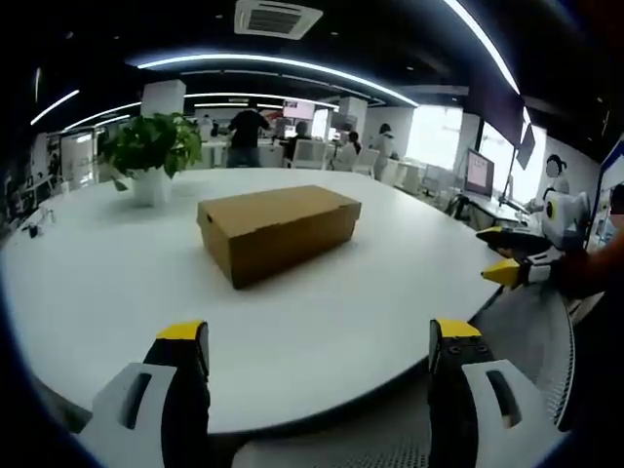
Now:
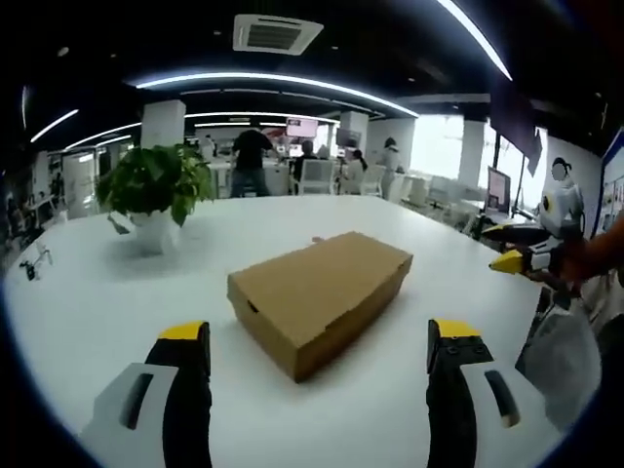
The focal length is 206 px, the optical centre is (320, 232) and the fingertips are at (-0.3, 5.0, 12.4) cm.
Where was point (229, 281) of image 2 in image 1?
[199, 207]
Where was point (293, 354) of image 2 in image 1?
[227, 245]
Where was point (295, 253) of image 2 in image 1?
[258, 192]
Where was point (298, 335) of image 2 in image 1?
[234, 232]
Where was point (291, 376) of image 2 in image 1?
[231, 281]
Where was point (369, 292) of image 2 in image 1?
[301, 216]
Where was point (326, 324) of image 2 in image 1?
[257, 227]
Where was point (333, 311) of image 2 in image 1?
[268, 223]
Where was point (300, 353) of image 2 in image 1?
[233, 247]
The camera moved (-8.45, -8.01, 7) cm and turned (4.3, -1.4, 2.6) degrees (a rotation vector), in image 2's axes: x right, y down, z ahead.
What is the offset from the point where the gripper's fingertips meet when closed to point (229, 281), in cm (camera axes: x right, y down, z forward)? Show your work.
Same point in image 1: (199, 207)
Lens distortion: too large to triangulate
Depth ~ 26.8 cm
Right of the camera ~ -12.9 cm
Down from the camera ~ 7.0 cm
From the fingertips = (right, down, depth) - fingertips = (-12.9, 7.0, 26.8) - (-0.3, 5.0, 12.4) = (-12.6, 2.0, 14.4) cm
Between the fingers? no
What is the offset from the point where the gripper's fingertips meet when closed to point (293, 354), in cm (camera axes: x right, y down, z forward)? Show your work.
Same point in image 1: (227, 245)
Lens distortion: too large to triangulate
Depth ~ 18.1 cm
Right of the camera ~ -2.6 cm
Down from the camera ~ 12.4 cm
From the fingertips = (right, down, depth) - fingertips = (-2.6, 12.4, 18.1) - (-0.3, 5.0, 12.4) = (-2.3, 7.4, 5.7) cm
Between the fingers? no
